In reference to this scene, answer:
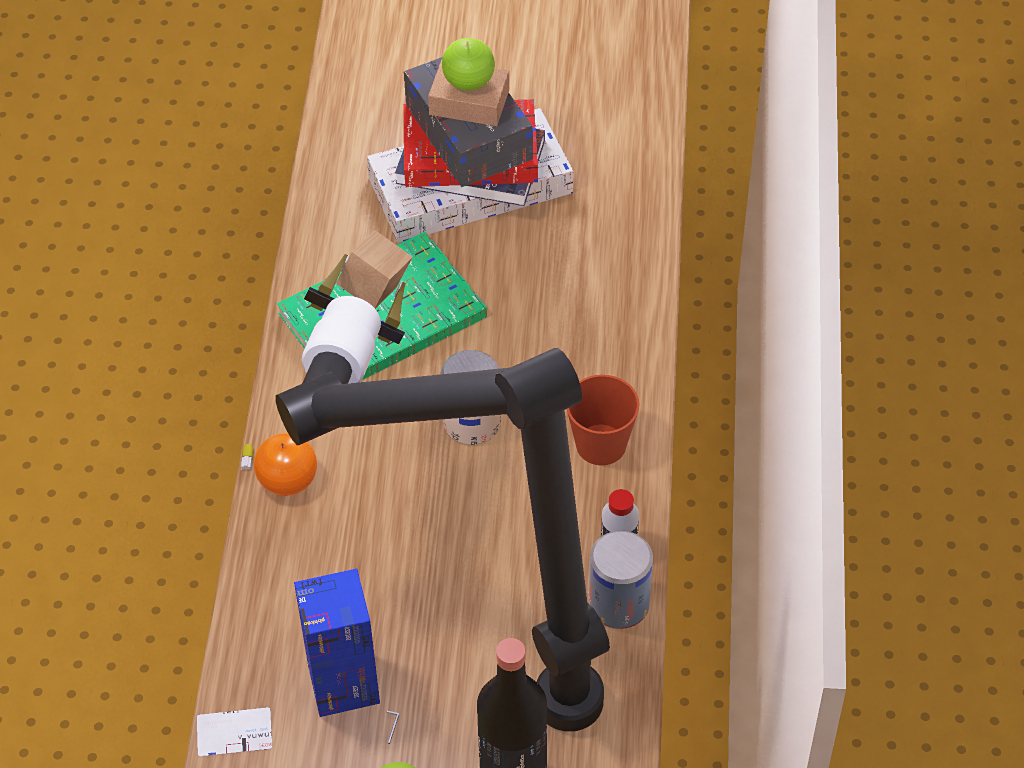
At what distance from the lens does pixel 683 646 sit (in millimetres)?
3637

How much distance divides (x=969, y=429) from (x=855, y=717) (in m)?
0.616

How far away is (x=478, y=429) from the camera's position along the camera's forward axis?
9.232 feet

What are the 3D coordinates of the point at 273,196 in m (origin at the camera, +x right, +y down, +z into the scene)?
(-0.452, -0.356, 4.232)

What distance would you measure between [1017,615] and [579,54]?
1.201 metres

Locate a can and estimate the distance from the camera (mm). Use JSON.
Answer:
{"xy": [620, 579], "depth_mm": 2593}

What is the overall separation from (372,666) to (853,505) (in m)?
1.456

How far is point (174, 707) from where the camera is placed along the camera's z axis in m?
3.579

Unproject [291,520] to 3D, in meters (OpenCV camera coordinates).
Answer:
(-0.275, 0.170, 2.778)

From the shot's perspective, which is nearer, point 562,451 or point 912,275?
point 562,451

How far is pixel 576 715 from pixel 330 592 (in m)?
0.325

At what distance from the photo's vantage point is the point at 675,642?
11.946 feet

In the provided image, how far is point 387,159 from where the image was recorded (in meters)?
3.077

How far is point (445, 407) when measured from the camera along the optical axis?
2291 mm

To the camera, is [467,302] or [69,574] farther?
[69,574]

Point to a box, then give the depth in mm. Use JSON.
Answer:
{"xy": [471, 101], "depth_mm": 2920}

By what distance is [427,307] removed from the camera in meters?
2.952

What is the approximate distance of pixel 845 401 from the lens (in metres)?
3.929

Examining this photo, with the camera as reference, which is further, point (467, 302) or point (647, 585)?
point (467, 302)
